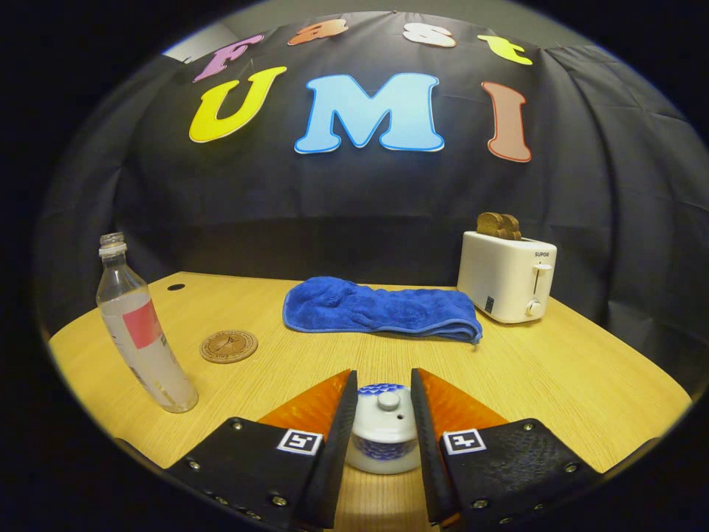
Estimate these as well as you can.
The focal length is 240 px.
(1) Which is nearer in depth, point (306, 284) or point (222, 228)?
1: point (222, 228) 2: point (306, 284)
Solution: 2
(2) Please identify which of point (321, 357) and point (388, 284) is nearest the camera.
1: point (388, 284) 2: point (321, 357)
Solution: 2
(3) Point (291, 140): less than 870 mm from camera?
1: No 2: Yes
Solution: 2
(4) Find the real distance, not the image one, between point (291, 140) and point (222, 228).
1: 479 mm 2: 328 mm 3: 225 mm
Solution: 2
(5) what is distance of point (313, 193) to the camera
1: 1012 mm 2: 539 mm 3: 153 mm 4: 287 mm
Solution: 2
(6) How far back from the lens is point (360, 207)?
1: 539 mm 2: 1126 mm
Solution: 1
